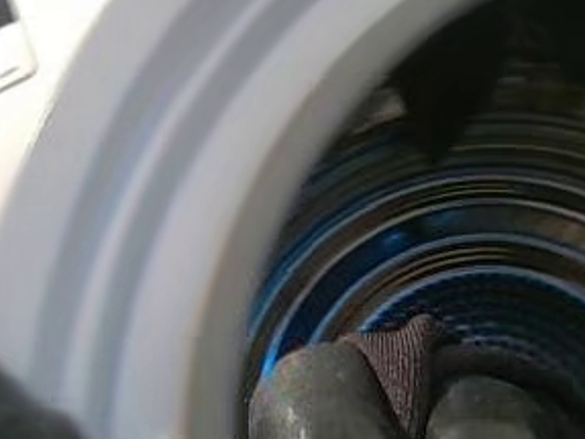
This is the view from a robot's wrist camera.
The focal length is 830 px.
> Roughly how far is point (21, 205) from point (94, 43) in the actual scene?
56 millimeters
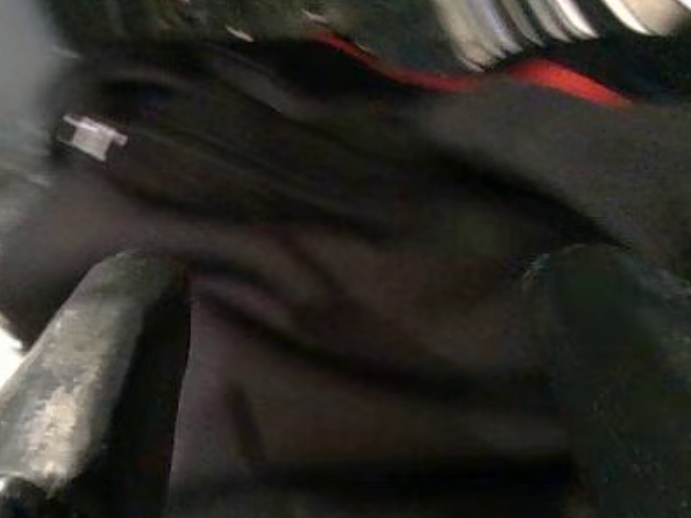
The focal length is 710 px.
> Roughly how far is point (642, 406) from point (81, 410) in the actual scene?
56 millimeters
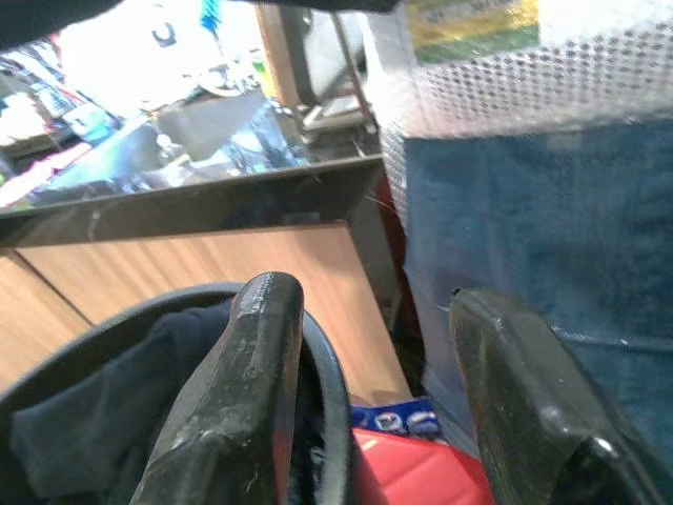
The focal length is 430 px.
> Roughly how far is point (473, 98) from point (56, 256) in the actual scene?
972 millimeters
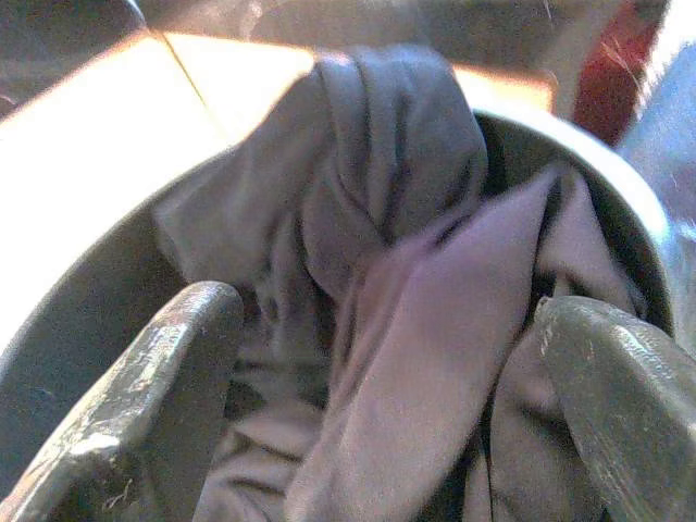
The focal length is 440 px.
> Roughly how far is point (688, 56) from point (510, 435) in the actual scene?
395 millimeters
